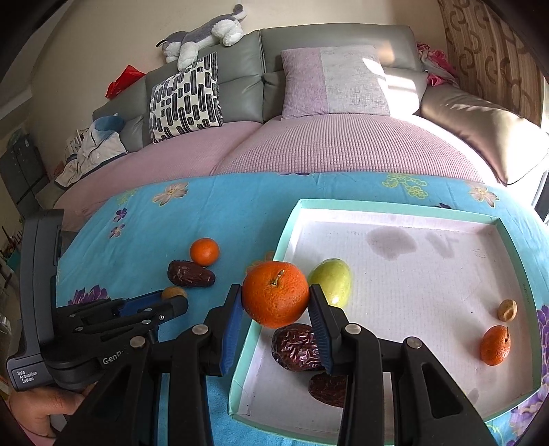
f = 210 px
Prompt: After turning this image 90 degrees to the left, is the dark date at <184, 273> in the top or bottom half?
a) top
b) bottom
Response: b

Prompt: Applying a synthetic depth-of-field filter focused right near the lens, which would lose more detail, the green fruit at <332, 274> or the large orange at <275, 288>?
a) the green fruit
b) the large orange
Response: a

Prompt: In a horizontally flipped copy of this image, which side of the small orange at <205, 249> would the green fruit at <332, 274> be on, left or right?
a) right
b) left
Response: b

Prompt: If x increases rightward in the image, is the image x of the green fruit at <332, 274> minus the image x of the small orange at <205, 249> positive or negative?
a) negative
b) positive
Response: b

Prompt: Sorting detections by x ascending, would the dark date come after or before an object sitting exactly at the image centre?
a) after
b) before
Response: b

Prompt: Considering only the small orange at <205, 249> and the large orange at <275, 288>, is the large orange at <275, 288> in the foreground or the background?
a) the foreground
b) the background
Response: a

